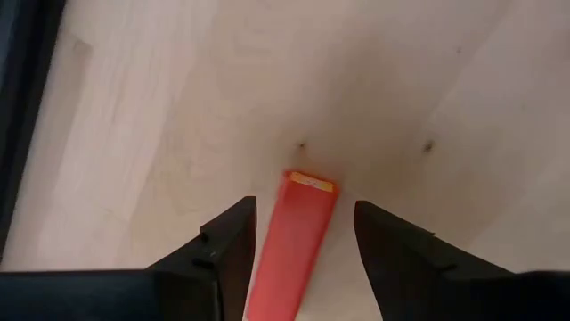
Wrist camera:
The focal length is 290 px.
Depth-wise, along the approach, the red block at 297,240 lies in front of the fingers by 0.8 cm.
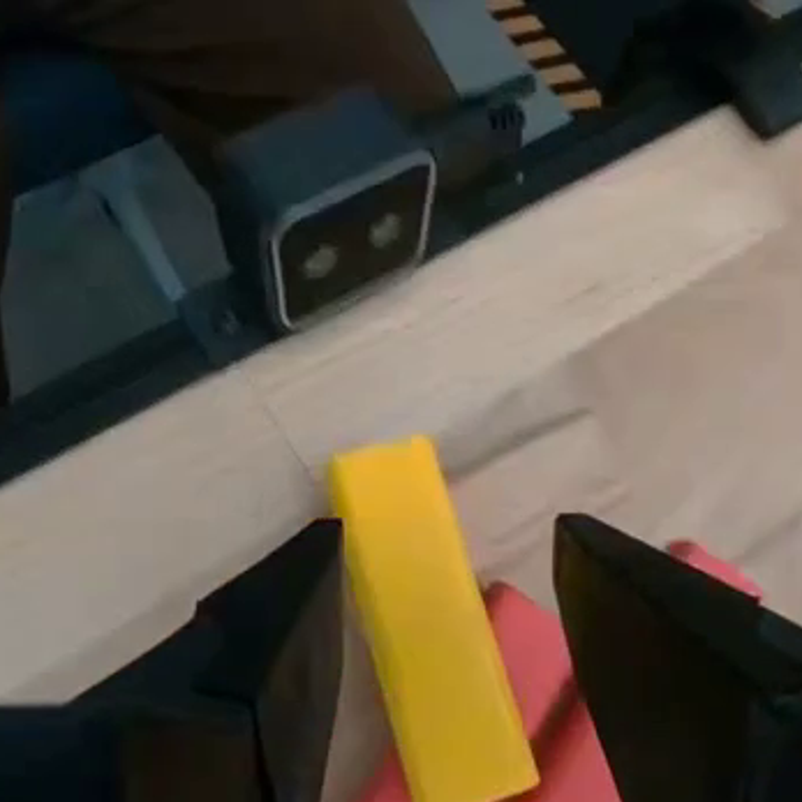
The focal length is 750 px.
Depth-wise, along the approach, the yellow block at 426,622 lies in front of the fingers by 2.7 cm.
